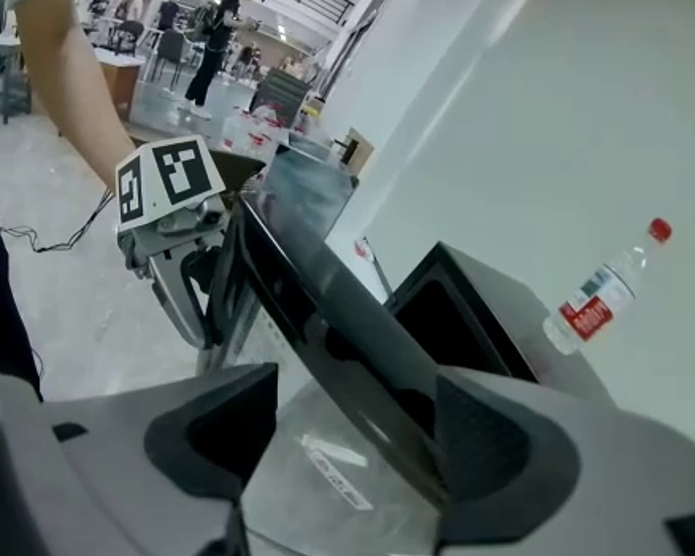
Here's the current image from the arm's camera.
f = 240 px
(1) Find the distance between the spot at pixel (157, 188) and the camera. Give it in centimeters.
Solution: 15.9 centimeters
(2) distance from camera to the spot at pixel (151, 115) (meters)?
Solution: 1.743 meters
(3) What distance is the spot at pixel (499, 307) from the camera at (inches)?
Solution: 10.0 inches
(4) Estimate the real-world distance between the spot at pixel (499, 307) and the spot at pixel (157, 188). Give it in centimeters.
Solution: 36.2 centimeters
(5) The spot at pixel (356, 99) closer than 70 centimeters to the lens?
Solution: No
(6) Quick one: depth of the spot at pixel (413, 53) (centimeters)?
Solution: 114.8 centimeters
